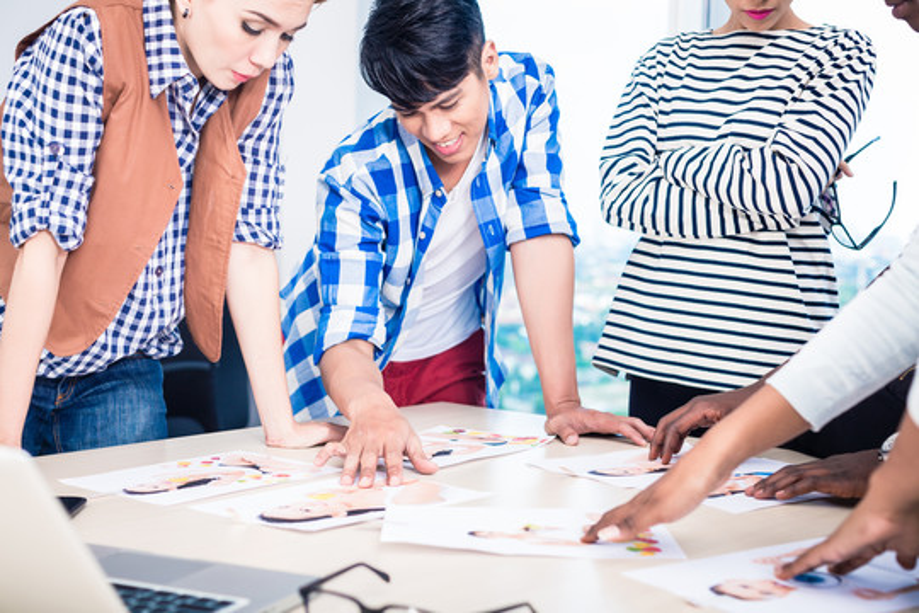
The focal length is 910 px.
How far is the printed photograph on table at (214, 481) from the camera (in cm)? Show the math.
Opposite edges: (63, 482), (333, 467)
Actual size ~ 34.0 cm
Size in pixels = sqrt((333 - 63)**2 + (482 - 467)**2) = 270 px
Depth = focal length * actual size / size in pixels = 910 * 34.0 / 270 = 114.6 cm
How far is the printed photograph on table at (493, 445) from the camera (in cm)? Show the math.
Opposite edges: (431, 460), (552, 436)
Actual size ~ 18.4 cm
Size in pixels = sqrt((552 - 431)**2 + (460 - 436)**2) = 123 px
Depth = focal length * actual size / size in pixels = 910 * 18.4 / 123 = 136.1 cm
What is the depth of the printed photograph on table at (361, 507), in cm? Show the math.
Opposite edges: (200, 510), (487, 494)
Actual size ~ 32.2 cm
Size in pixels = sqrt((487 - 200)**2 + (510 - 494)**2) = 287 px
Depth = focal length * actual size / size in pixels = 910 * 32.2 / 287 = 102.1 cm
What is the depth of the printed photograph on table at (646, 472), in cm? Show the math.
Opposite edges: (529, 461), (824, 496)
Actual size ~ 38.3 cm
Size in pixels = sqrt((824 - 529)**2 + (496 - 461)**2) = 297 px
Depth = focal length * actual size / size in pixels = 910 * 38.3 / 297 = 117.4 cm
